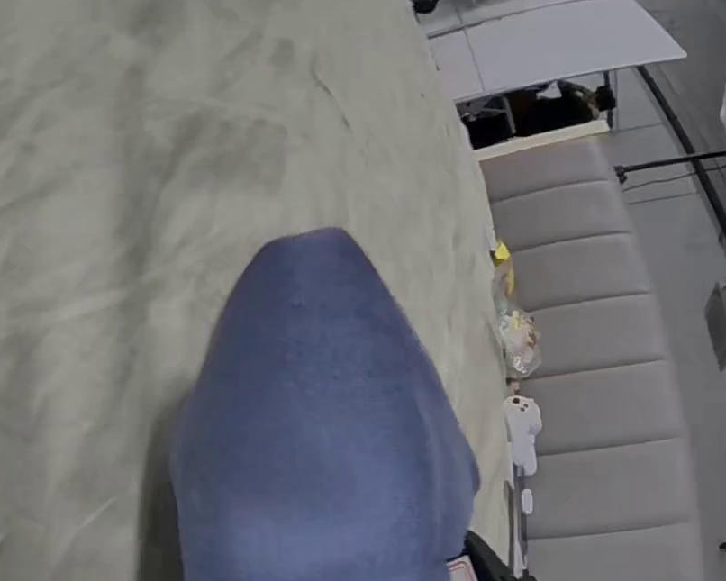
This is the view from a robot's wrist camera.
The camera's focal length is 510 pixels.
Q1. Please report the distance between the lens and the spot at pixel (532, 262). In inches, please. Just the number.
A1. 45.6

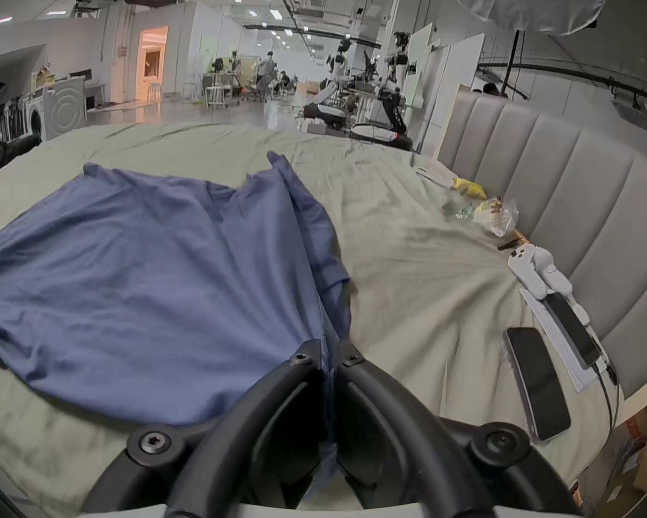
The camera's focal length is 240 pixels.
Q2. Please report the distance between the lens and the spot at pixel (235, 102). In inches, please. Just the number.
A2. 188.5

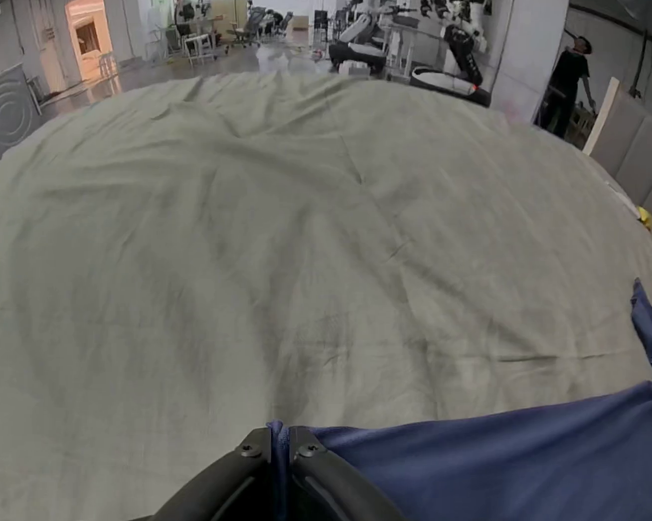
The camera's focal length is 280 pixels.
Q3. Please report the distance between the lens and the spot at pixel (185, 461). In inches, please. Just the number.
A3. 3.9

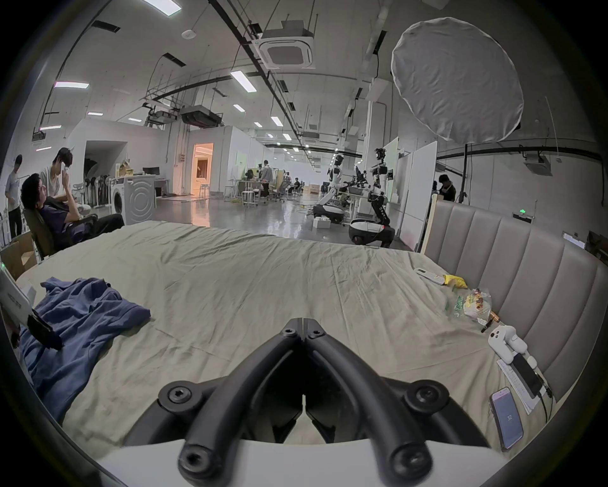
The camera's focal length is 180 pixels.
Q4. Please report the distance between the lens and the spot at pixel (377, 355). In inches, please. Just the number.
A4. 11.8

